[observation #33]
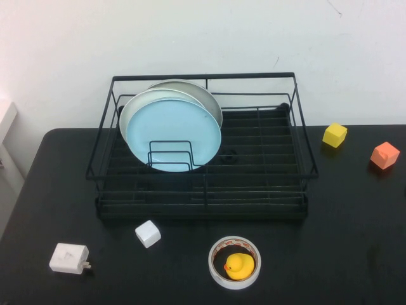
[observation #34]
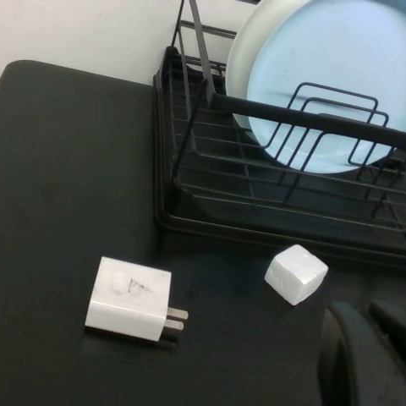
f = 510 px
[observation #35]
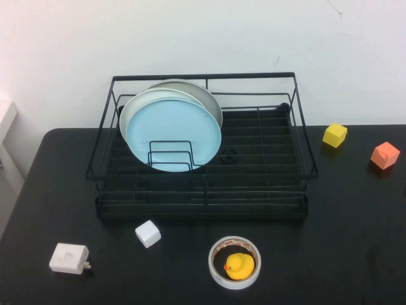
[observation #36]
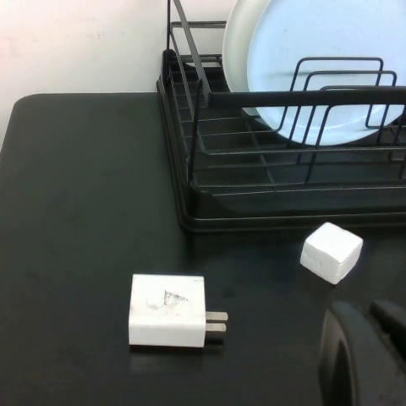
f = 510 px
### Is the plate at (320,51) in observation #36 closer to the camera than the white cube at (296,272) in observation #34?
No

